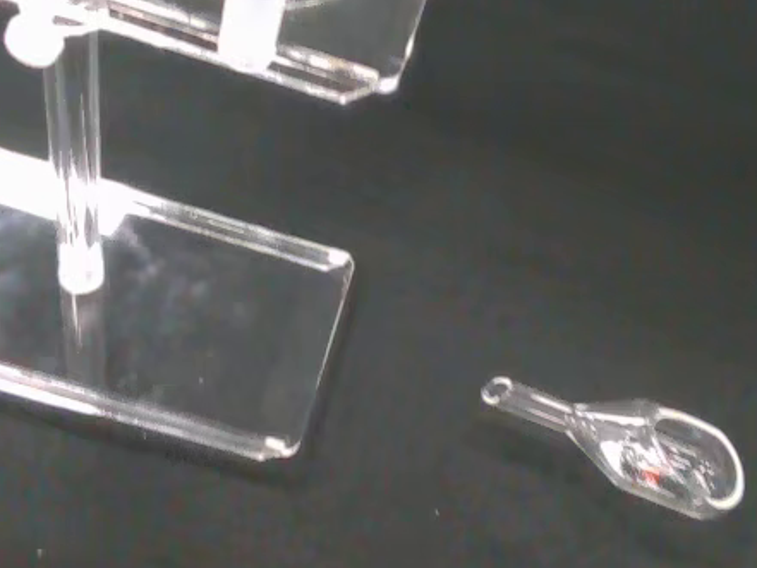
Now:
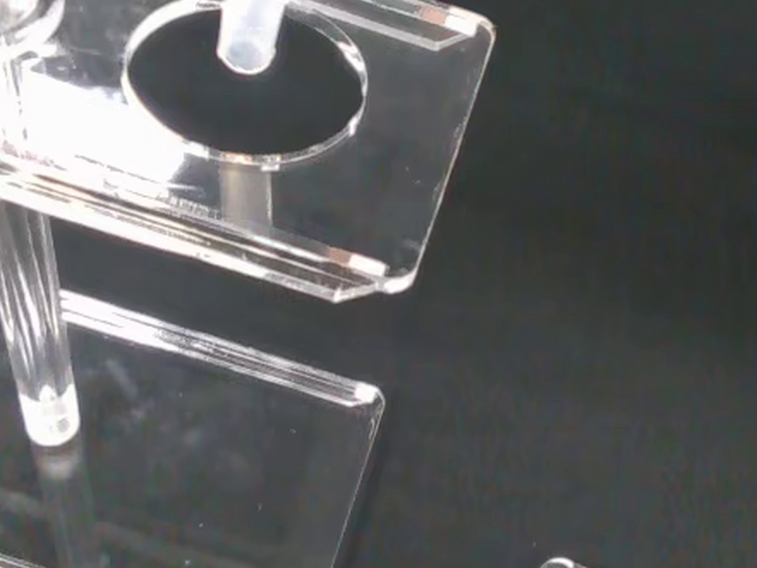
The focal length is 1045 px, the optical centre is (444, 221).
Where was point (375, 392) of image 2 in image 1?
[345, 257]
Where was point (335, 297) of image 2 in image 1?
[340, 98]
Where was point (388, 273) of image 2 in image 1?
[381, 76]
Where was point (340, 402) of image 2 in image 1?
[317, 266]
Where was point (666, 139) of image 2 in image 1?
[586, 64]
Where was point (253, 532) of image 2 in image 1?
[250, 361]
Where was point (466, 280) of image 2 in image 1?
[418, 173]
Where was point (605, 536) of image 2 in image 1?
[535, 367]
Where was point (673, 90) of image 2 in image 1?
[592, 23]
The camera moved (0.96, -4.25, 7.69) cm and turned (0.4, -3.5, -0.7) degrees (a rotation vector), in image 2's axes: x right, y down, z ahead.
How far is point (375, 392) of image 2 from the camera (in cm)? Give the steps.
Same point in image 1: (345, 257)
Lens distortion: small
Corrected for the turn = (345, 257) rotated by (-0.4, 3.5, 0.7) degrees = (409, 263)
Shift in y = 263 − 392 = -129 px
Pixels from centre = 263 − 221 = 42 px
Depth = (focal length × move down − pixels from centre × move ahead) / shift = (1045 × (-4.25) − 42 × 7.69) / (-129) = (-4441.25 − 322.98) / (-129) = -4764.23 / (-129) = 36.9 cm
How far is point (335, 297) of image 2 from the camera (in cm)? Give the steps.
Same point in image 1: (340, 98)
Lens distortion: small
Corrected for the turn = (340, 98) rotated by (-0.4, 3.5, 0.7) degrees = (406, 105)
Shift in y = 105 − 297 = -192 px
Pixels from centre = 105 − 221 = -116 px
Depth = (focal length × move down − pixels from centre × move ahead) / shift = (1045 × (-4.25) − (-116) × 7.69) / (-192) = (-4441.25 − (-892.04)) / (-192) = -3549.21 / (-192) = 18.5 cm
